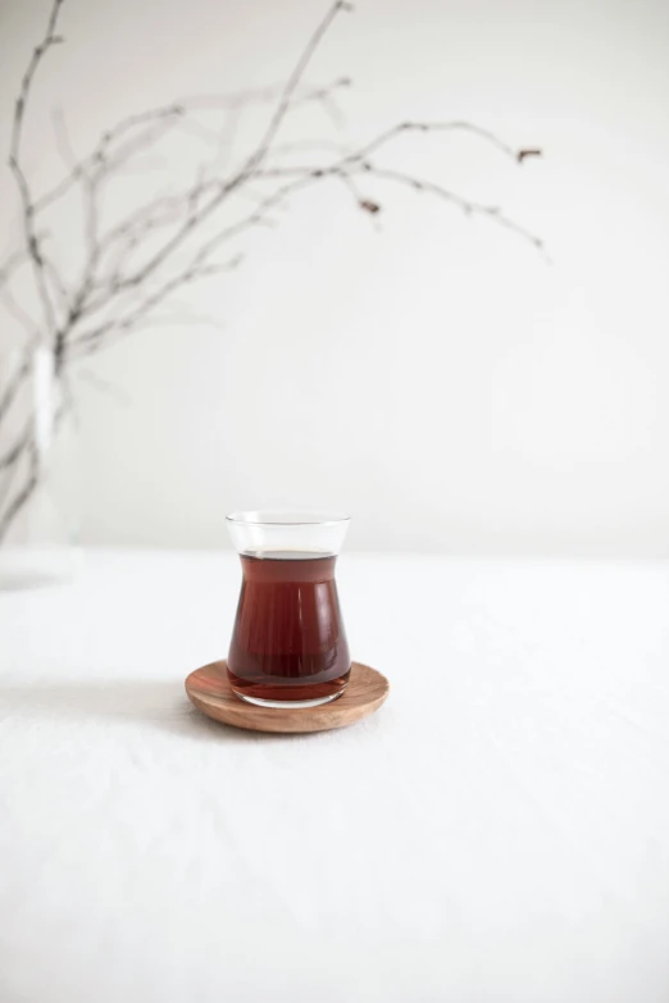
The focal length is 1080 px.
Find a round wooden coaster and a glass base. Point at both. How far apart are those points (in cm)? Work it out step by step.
Round wooden coaster: pixel (286, 720), depth: about 46.4 cm
Glass base: pixel (287, 702), depth: about 48.0 cm
Offset across the image: about 0.5 cm
Depth offset = 48.0 - 46.4 = 1.6 cm
Straight-line distance = sqrt(offset across the image^2 + depth offset^2) = sqrt(0.5^2 + 1.6^2) = 1.7 cm
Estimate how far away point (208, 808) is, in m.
0.41
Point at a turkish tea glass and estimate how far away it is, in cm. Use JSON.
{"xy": [289, 609], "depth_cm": 48.8}
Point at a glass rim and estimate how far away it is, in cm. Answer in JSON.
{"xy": [287, 518], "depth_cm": 53.6}
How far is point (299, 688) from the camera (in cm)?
48.1
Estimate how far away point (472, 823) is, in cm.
40.5
